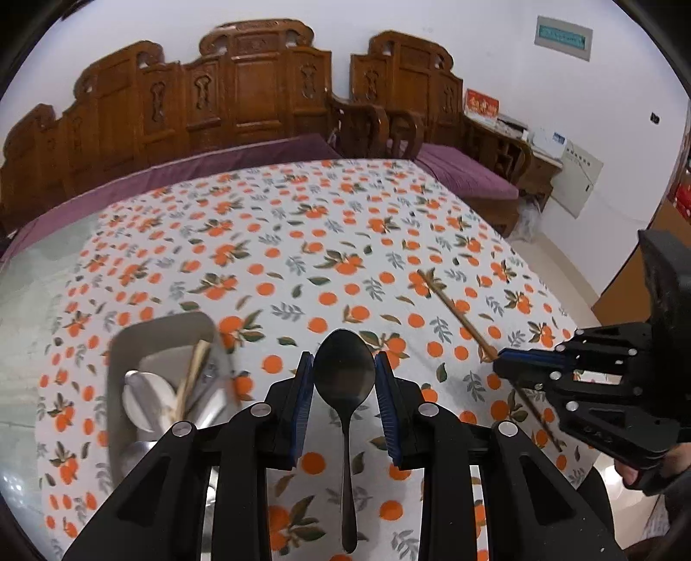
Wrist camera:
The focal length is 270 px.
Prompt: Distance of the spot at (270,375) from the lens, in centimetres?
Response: ~24.5 centimetres

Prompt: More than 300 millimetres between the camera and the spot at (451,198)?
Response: yes

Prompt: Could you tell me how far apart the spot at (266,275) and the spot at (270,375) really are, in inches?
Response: ~5.5 inches

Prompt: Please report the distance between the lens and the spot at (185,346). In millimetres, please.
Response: ~244 millimetres

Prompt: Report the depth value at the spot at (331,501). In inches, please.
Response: ~6.8 inches

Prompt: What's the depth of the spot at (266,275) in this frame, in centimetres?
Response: ~33.4 centimetres

